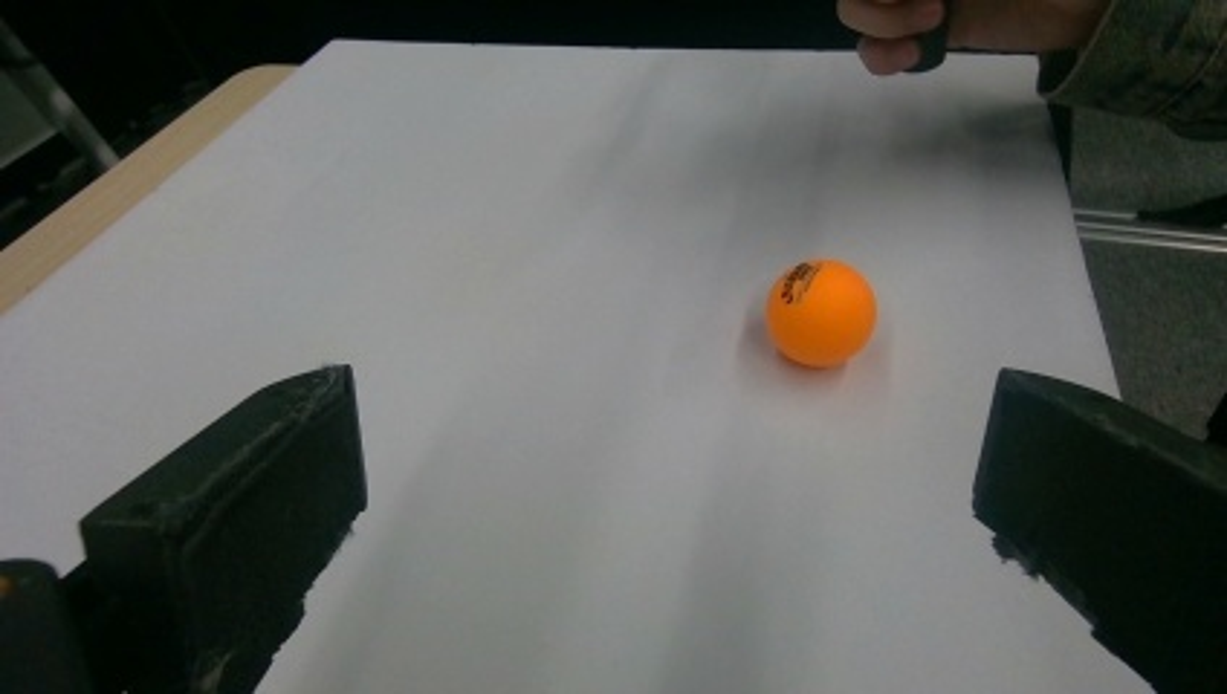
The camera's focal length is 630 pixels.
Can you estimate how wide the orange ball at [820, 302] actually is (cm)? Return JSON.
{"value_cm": 3.9}

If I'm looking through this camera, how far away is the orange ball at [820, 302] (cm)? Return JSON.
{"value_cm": 22.2}

